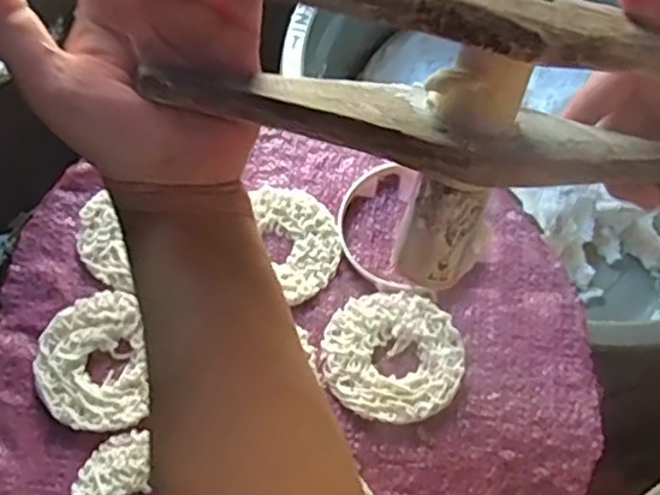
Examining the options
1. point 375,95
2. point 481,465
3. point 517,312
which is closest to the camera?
point 375,95

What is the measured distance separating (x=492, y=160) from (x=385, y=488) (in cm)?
19.6

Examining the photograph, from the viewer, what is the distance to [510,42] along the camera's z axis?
0.246 metres

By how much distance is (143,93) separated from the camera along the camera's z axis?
273 millimetres

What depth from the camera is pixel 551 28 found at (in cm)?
24.8

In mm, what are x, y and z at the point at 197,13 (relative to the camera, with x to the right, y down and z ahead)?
(-54, -95, 281)

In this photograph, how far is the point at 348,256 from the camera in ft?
1.419

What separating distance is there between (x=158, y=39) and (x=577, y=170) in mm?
179

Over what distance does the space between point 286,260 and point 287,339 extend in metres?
0.150

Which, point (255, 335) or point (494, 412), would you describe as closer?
point (255, 335)

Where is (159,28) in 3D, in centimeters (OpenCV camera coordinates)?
(-6.9, -8.8, 27.9)

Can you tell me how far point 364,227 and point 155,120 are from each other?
0.655ft

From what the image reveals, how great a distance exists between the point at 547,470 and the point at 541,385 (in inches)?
1.84

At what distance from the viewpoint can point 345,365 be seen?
39.6 cm

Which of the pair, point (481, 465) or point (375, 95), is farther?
point (481, 465)

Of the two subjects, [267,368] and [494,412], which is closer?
[267,368]

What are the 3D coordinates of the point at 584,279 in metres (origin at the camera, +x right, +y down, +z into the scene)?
(0.224, 0.028, 0.611)

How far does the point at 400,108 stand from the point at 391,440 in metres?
0.189

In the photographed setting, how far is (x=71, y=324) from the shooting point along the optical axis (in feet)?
1.326

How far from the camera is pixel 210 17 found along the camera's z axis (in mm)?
283

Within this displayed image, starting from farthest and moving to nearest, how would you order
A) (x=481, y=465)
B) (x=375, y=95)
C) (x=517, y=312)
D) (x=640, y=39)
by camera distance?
(x=517, y=312) → (x=481, y=465) → (x=375, y=95) → (x=640, y=39)

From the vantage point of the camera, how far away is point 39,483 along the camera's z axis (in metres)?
0.374

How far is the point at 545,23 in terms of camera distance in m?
0.248
